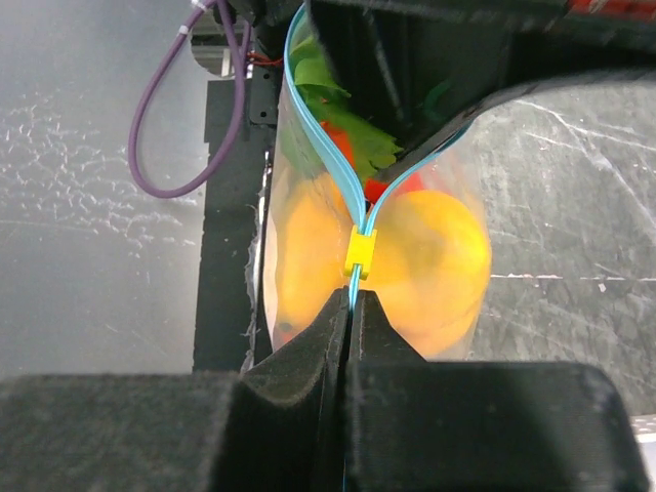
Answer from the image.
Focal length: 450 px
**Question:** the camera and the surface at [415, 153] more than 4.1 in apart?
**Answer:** Yes

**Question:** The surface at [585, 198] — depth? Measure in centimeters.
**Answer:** I'd say 39.9 cm.

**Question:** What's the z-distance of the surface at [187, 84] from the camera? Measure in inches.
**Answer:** It's 18.1 in away.

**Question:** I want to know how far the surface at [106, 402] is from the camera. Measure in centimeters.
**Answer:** 3.4 cm, roughly.

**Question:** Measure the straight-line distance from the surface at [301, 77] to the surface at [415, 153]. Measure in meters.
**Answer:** Best guess: 0.050 m.

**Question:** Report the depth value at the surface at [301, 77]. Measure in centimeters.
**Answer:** About 16.2 cm.

